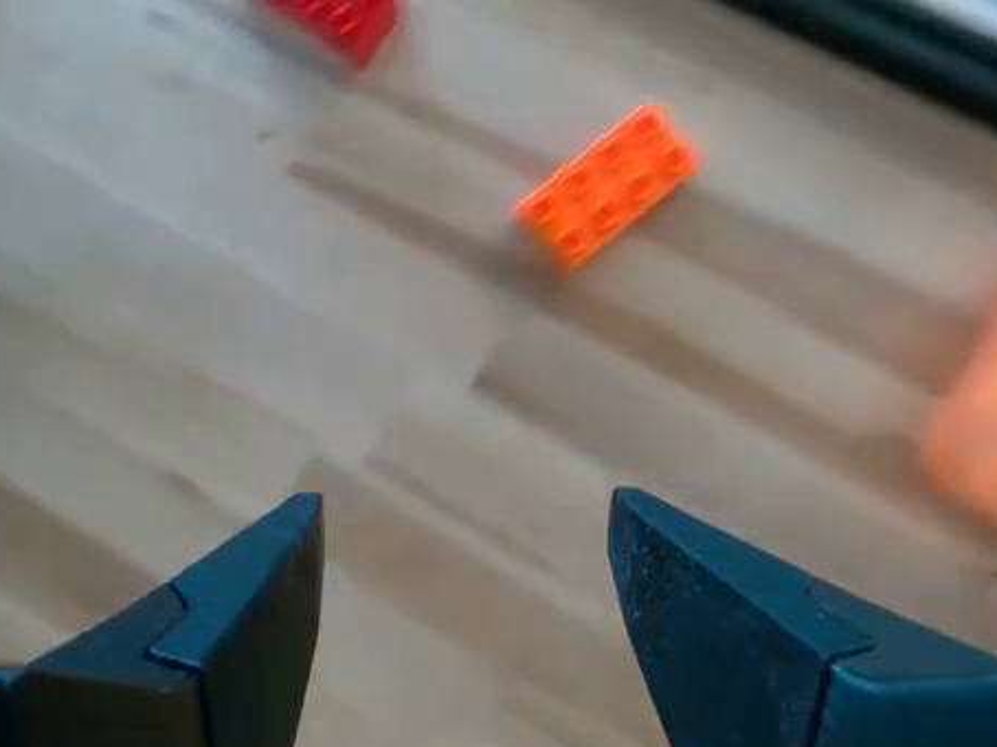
Query: Which side of the orange block at (624, 174) is the red block at (345, 31) not on, left or right?
Options: left | right
Result: right
Query: Gripper's trailing side when heading for the orange block at (624, 174), camera view: left or right?
Options: left | right
Result: left
